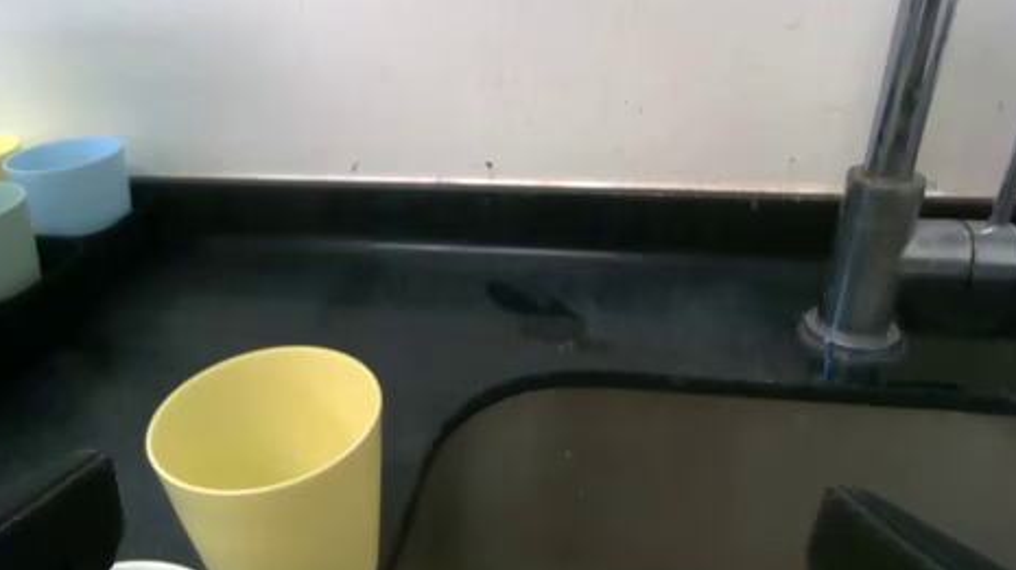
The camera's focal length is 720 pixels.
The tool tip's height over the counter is 6.6 inches.
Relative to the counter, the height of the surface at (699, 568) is 0.0 inches.
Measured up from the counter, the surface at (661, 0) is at 6.7 inches.
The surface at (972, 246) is 2.5 inches above the counter.
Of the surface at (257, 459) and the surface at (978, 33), the surface at (257, 459) is lower.
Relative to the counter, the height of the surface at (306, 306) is 0.0 inches.
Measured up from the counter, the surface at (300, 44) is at 5.8 inches.
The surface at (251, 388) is 3.0 inches above the counter.
